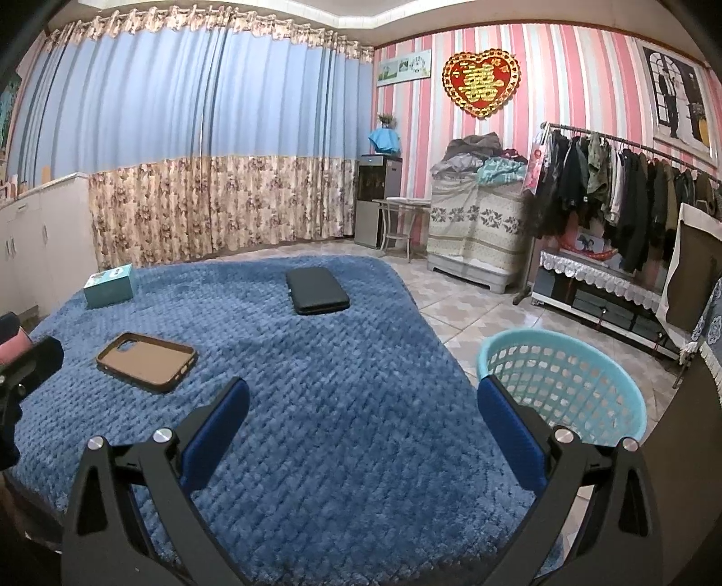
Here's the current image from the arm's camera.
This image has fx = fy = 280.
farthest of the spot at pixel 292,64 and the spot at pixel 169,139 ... spot at pixel 292,64
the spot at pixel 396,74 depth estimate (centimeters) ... 245
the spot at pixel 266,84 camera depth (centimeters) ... 197
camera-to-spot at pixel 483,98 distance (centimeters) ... 191
